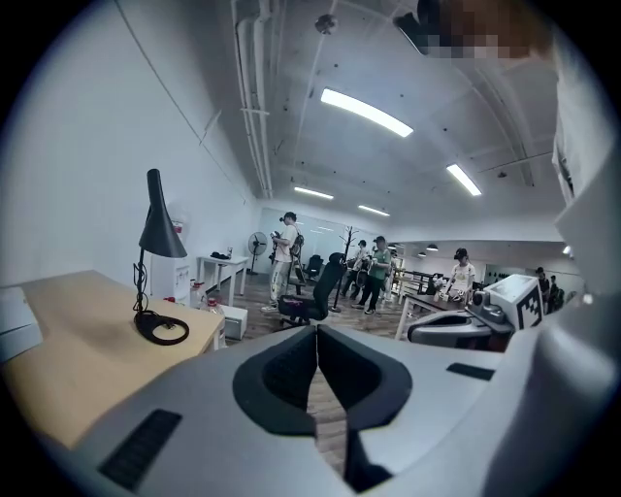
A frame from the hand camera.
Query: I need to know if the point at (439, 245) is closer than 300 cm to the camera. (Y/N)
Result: N
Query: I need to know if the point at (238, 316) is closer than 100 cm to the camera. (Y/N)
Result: N
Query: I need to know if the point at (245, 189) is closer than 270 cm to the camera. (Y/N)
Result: N
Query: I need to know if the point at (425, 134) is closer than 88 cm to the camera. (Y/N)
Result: N
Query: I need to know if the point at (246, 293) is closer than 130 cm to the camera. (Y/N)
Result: N
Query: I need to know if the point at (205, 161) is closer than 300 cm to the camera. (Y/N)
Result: Y
